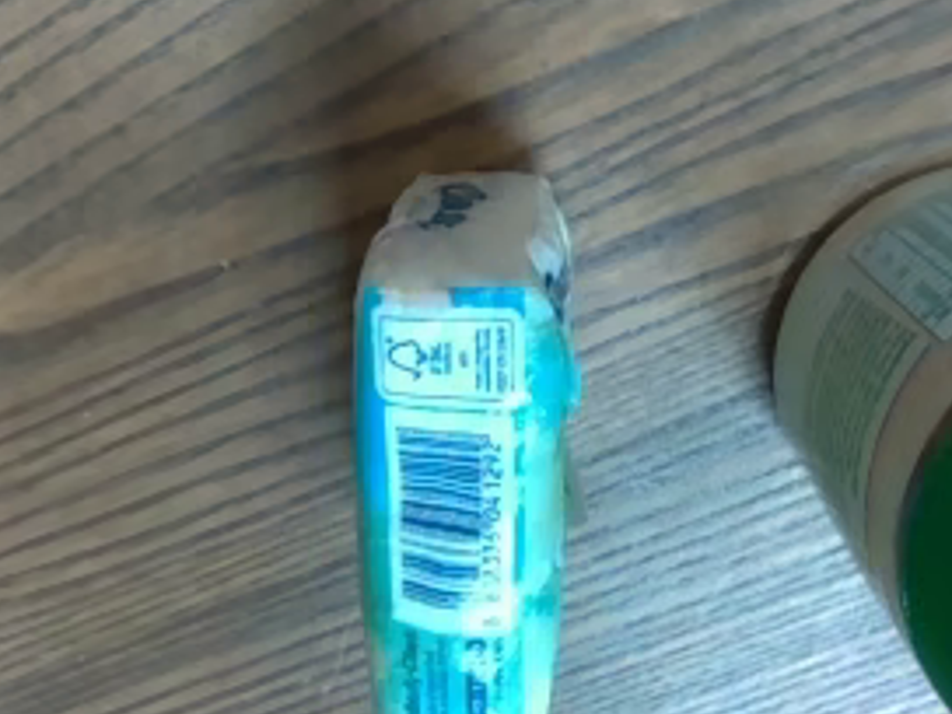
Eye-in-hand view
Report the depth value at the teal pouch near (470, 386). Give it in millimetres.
Maybe 139 millimetres.
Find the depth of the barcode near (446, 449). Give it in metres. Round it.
0.14 metres or so.
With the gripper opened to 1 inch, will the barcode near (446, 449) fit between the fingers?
Yes.
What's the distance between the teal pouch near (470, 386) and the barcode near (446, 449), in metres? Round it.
About 0.01 metres, straight-line.
